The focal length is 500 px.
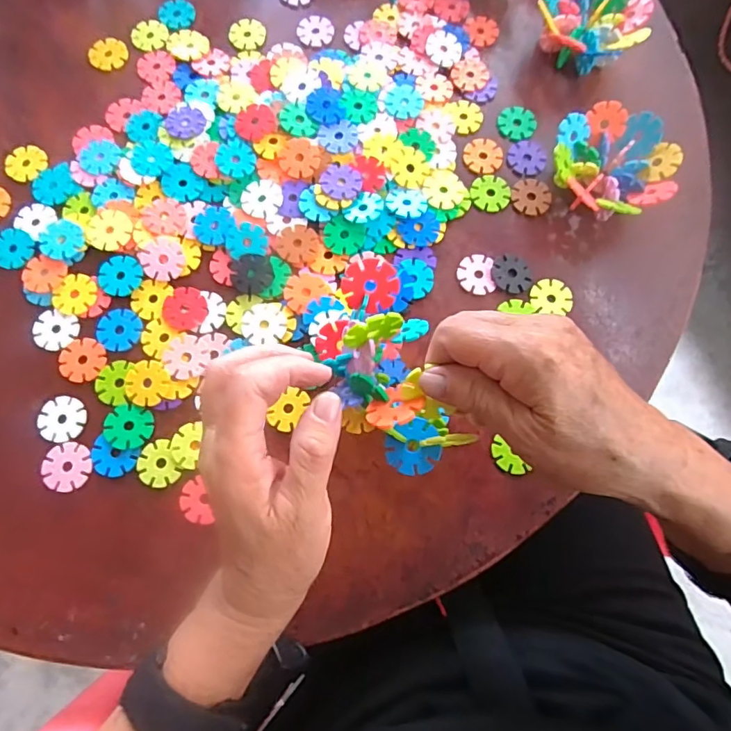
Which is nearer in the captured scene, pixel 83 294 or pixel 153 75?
pixel 83 294

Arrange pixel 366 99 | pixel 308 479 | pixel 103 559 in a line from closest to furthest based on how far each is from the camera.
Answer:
1. pixel 308 479
2. pixel 103 559
3. pixel 366 99

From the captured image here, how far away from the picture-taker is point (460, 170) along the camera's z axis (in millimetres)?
401

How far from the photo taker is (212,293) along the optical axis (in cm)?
37.1

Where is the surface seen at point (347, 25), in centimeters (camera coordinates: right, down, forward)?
(-1.5, -29.5, 43.5)

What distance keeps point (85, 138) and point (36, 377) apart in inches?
7.75

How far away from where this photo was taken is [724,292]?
94.6cm

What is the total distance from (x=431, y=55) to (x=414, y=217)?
0.155 metres

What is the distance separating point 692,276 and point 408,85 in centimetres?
27.0

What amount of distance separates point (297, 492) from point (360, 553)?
0.125m

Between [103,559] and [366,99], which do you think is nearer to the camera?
[103,559]

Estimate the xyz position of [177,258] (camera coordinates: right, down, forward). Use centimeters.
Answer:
(-14.0, -8.0, 37.4)

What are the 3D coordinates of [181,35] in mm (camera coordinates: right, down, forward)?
(-157, -283, 428)

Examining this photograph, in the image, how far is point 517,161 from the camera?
405 millimetres

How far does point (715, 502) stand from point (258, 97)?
409mm

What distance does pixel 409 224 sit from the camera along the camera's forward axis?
0.381 metres

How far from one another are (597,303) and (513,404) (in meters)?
0.200

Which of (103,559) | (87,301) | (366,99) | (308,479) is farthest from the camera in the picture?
(366,99)

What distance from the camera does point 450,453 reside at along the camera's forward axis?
34.7cm

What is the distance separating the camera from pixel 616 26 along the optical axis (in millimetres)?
402

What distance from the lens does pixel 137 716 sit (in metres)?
0.224

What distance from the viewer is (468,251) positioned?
38.4 centimetres

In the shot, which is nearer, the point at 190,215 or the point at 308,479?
the point at 308,479
